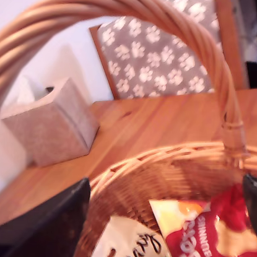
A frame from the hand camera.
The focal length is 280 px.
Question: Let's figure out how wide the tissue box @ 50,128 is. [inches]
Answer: 5.6 in

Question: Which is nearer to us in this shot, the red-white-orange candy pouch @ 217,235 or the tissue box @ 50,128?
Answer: the red-white-orange candy pouch

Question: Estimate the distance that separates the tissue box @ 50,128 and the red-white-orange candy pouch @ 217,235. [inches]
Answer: 15.2 in

